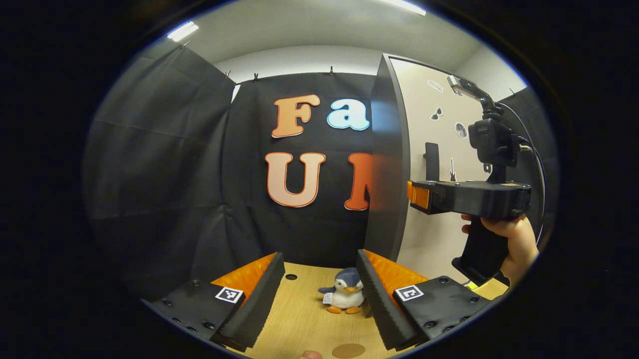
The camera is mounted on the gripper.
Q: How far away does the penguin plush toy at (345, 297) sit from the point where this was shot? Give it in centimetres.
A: About 37.4 cm
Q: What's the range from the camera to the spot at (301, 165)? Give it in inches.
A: About 30.7 in
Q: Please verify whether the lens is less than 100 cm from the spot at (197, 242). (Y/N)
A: Y
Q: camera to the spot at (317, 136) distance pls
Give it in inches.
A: About 30.9 in
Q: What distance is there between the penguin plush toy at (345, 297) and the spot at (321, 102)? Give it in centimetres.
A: About 102.0 cm
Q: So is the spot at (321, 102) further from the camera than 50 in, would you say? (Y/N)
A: N
